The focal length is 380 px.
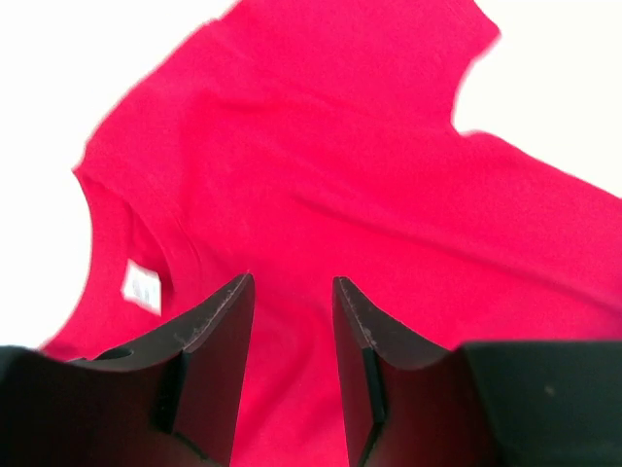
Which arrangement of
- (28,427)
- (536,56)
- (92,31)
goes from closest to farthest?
(28,427) < (92,31) < (536,56)

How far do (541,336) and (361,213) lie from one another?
21.3 centimetres

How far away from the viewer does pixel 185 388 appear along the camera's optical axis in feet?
0.233

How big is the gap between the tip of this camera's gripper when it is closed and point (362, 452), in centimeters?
7.7

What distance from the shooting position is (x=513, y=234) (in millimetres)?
346

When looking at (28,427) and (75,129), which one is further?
(75,129)

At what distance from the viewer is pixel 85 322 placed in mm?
278

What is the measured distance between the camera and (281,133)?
0.298 meters

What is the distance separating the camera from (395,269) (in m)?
0.327

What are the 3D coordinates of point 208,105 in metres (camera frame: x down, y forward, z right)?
(-0.100, 0.283, -0.074)

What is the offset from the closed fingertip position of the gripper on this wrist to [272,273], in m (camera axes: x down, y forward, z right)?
(0.010, 0.152, -0.022)

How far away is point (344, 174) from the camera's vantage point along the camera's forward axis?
0.311 meters

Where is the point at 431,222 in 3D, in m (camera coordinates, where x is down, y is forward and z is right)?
(-0.015, 0.329, 0.107)

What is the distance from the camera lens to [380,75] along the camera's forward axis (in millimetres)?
313

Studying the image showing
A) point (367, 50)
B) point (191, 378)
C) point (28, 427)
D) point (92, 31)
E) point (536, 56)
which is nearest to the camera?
point (28, 427)

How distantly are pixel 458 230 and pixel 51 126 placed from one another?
12.98 inches

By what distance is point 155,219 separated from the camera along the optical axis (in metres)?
0.276

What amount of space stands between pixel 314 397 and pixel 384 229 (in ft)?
0.502

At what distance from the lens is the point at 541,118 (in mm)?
361

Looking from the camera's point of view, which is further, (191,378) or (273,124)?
(273,124)

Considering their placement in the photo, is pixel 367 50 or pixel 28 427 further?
pixel 367 50

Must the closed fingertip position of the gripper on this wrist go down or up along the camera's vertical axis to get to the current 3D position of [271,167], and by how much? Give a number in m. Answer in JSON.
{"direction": "up", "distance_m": 0.073}

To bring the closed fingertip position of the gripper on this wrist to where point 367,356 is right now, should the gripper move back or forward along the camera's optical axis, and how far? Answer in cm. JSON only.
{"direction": "back", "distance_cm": 7.6}

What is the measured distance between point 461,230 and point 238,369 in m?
0.268

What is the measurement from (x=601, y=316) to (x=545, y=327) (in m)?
0.065

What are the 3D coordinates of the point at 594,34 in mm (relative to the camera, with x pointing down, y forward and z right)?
(-201, 369, 282)

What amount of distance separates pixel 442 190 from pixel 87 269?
292mm
